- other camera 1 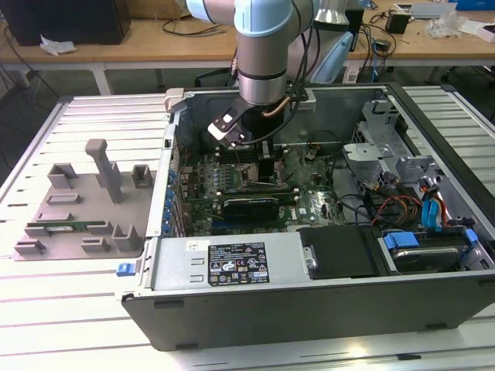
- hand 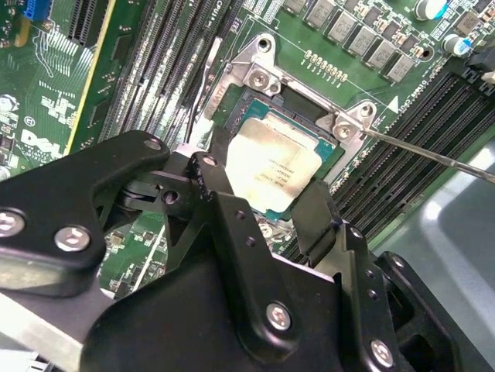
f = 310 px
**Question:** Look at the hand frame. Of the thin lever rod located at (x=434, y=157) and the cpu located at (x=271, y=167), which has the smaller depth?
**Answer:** I'd say the thin lever rod.

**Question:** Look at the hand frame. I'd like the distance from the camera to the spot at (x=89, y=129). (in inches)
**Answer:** Its depth is about 5.1 inches.

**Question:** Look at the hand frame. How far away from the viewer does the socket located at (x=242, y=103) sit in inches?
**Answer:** Maybe 5.5 inches.

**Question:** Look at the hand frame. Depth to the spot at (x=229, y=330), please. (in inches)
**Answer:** The depth is 2.5 inches.

